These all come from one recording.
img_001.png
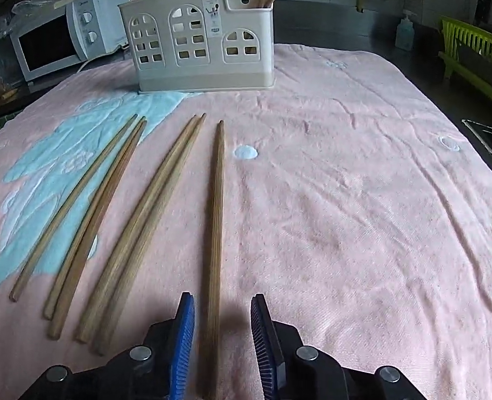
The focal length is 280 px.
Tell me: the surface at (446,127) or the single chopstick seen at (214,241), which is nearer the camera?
single chopstick seen at (214,241)
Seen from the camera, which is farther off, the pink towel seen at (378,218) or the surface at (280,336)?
pink towel seen at (378,218)
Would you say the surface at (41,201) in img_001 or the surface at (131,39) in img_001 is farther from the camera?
surface at (131,39) in img_001
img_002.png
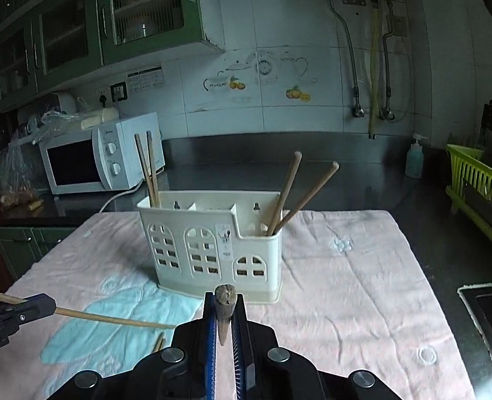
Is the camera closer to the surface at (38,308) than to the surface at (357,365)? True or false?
true
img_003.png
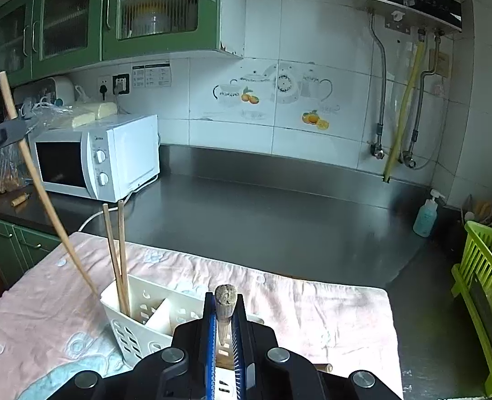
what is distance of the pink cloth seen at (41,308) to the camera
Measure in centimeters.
39.6
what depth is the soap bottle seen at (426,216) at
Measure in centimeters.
79.8
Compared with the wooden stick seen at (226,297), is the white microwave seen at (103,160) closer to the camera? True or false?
false
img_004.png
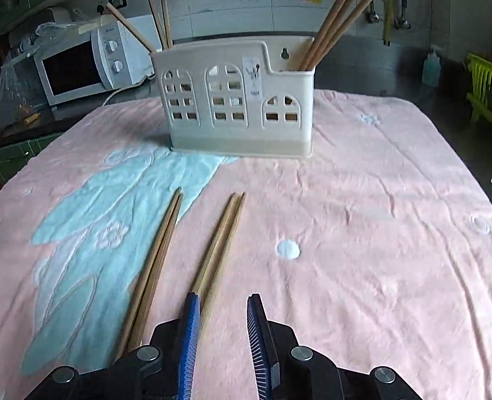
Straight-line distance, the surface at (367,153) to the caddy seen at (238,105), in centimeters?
17.6
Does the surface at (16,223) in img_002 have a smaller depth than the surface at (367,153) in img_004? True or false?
false
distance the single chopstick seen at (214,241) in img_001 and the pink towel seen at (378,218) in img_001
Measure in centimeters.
10.8
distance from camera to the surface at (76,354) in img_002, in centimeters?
27.8
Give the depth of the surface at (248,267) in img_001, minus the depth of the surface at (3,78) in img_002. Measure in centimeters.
-70.3
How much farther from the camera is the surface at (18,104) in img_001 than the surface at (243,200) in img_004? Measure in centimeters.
40.7
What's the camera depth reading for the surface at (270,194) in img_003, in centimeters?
99.4
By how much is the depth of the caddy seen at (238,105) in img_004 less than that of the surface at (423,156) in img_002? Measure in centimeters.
56.3
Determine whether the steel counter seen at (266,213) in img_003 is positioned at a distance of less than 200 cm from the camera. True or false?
true
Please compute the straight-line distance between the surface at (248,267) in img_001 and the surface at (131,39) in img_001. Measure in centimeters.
33.9
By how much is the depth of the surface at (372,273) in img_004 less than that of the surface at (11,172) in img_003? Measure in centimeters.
68.0
